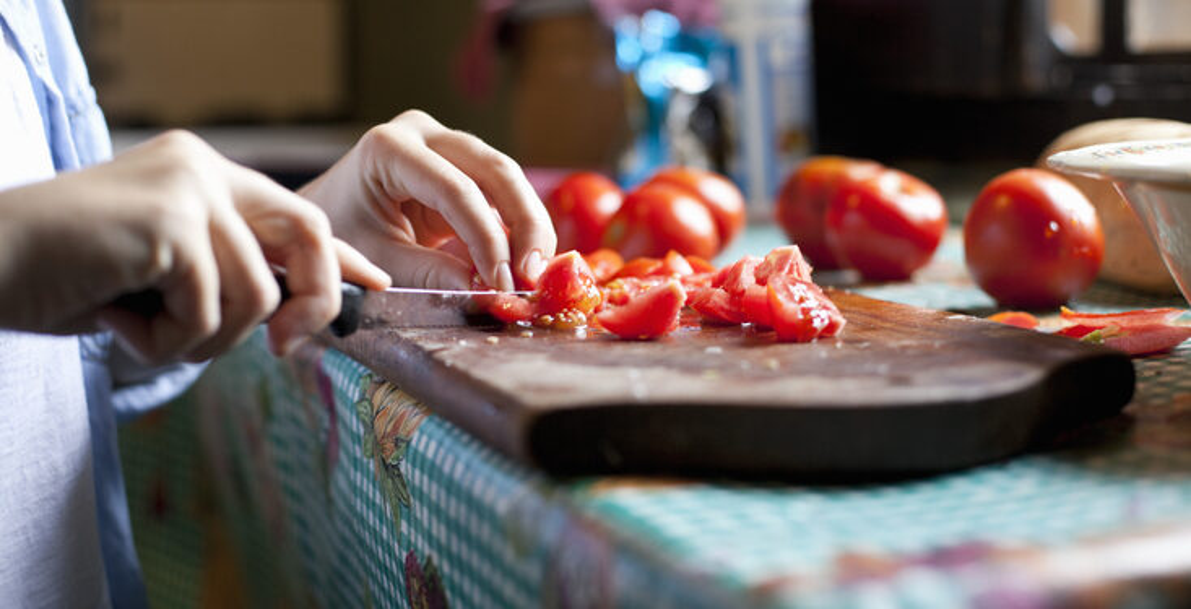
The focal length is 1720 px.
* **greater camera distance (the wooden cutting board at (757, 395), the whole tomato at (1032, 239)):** whole tomato
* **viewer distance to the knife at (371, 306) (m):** 0.759
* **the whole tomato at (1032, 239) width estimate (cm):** 7.5
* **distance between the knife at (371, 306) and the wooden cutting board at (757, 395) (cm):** 20.2
